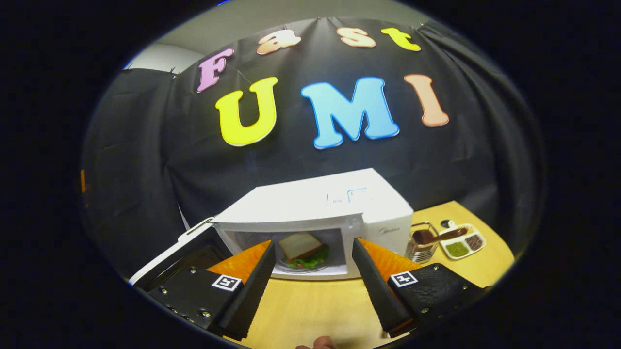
<question>What's the camera's distance to the spot at pixel (377, 252)?</question>
<answer>Depth: 11.1 cm.</answer>
<question>Report the depth value at the spot at pixel (208, 210).</question>
<answer>61.8 cm or so.</answer>
<question>How far into the scene is the white microwave located at (315, 203), counting from the camera?</question>
<answer>I'd estimate 30.9 cm.</answer>
<question>Of the spot at pixel (334, 113) and the spot at pixel (204, 276), which is a longer way from the camera?</question>
<answer>The spot at pixel (334, 113), I'd say.</answer>
